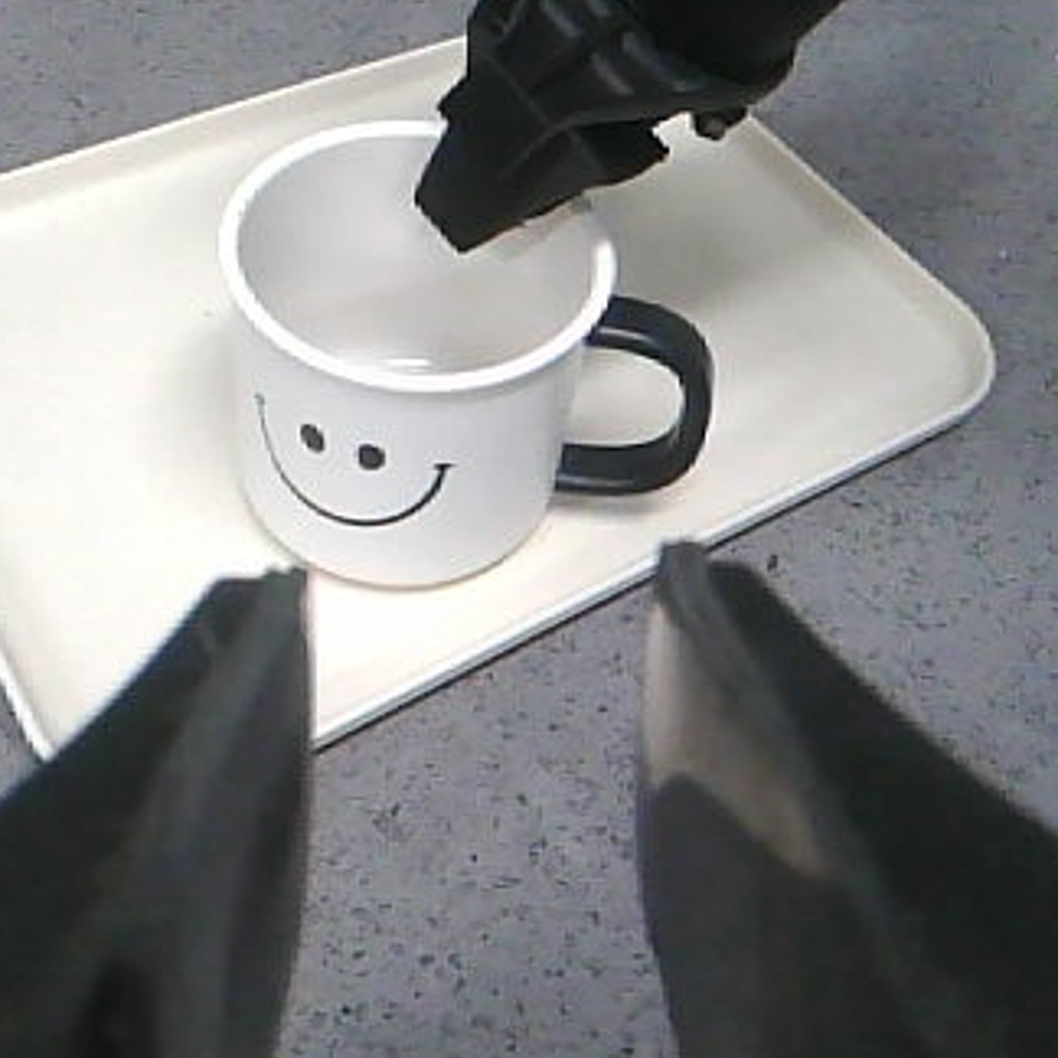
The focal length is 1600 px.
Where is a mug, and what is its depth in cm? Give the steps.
Location: (357, 324)
Edge pixels: (342, 128), (528, 535)
Apparent size = √((528 − 342)² + (535 − 128)²) = 447 px
Physical size ≈ 11.4 cm
Depth = focal length × physical size ÷ apparent size = 1600 × 11.4 ÷ 447 = 40.8 cm
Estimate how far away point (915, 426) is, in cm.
46.1
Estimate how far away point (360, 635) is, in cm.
40.3
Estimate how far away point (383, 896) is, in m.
0.360
